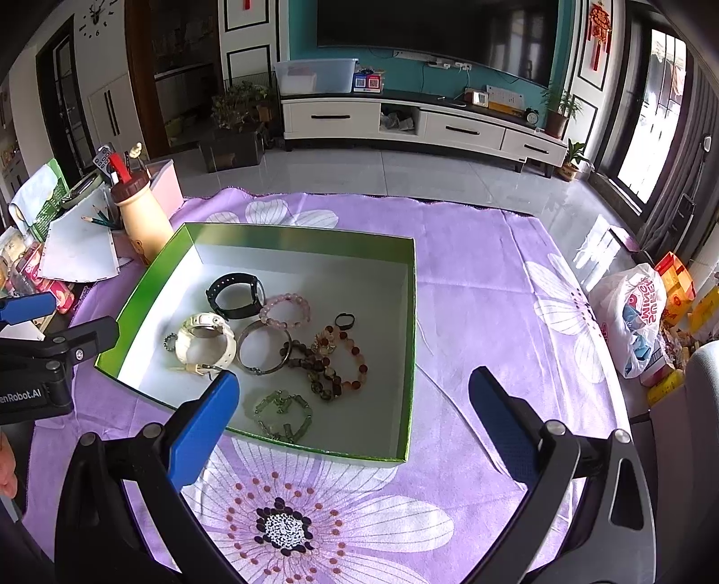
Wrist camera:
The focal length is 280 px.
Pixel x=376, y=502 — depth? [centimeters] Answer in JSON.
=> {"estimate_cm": 17.8}
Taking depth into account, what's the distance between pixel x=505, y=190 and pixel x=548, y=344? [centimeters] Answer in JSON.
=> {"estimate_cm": 152.9}
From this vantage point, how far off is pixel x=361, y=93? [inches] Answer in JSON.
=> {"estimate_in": 54.2}
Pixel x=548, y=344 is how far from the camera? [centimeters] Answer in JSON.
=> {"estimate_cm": 27.3}
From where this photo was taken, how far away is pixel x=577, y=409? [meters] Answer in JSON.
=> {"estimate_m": 0.215}
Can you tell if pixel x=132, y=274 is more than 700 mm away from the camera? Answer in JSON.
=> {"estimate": false}
